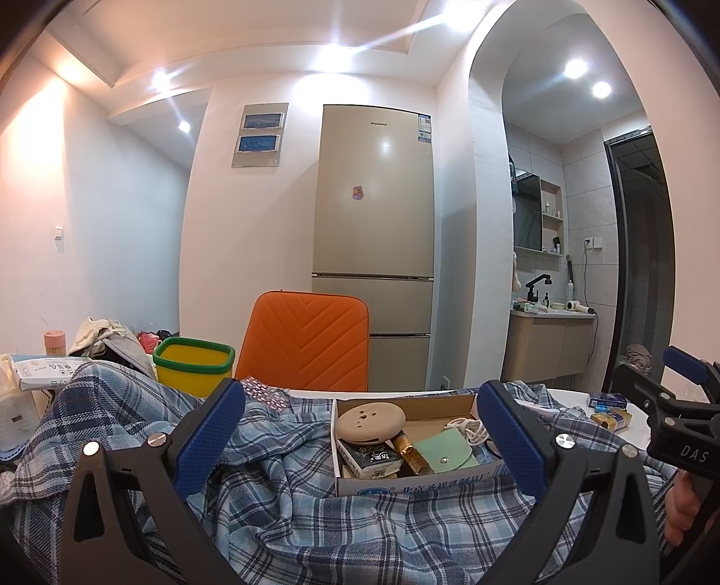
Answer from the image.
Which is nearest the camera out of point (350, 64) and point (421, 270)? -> Point (421, 270) is nearer.
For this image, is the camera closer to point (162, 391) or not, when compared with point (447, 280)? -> Yes.
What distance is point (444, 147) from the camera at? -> Looks like 1.6 m.
